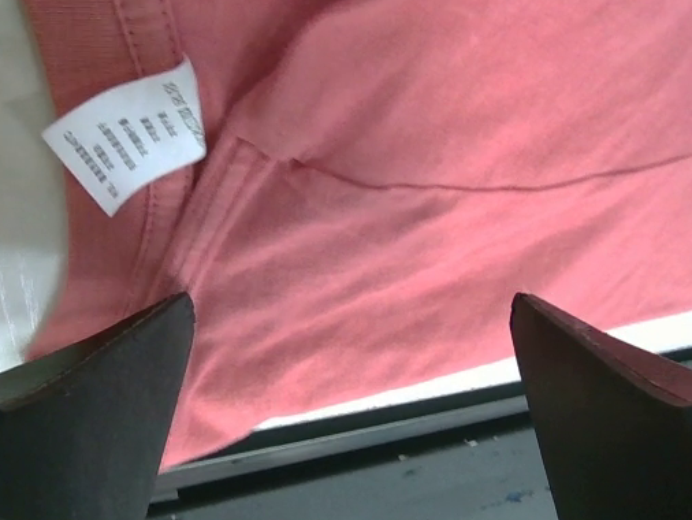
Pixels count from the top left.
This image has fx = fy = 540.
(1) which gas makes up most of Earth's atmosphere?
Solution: Nitrogen
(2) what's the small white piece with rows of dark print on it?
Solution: It's a fabric label, likely a care tag.
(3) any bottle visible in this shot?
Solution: No, there's no bottle in view.
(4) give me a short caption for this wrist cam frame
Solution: Gripper above a wrinkled garment
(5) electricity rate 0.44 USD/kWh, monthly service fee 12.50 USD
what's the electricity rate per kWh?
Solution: 0.44 USD/kWh
(6) Tell me how far into the scene the shirt at pixel x=490, y=138 sits, measured from the camera.
Solution: Estimated at 15.7 cm.
(7) is the spot at pixel x=4, y=249 nearer to camera compared to the spot at pixel x=685, y=21
True or false?
Solution: True.
(8) Tell me the distance between the camera and the spot at pixel x=609, y=44.
Solution: It's roughly 15.2 cm from the lens.
